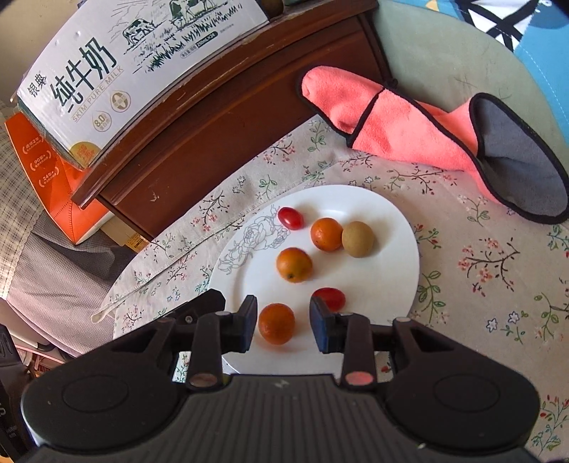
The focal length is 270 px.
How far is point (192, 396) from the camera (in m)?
0.049
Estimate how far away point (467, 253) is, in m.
0.173
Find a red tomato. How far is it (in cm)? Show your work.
Position in the image: (333, 296)
Edges: (320, 288), (343, 307)
Span in the image = sqrt((343 - 320)^2 + (307 - 288)^2) = 30 px
True span: about 2.3 cm
Depth = focal length * true span / span in the image = 270 * 2.3 / 30 = 20.7 cm
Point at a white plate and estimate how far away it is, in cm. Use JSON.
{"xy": [378, 285], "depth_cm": 19.3}
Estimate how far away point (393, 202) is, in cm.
24.0
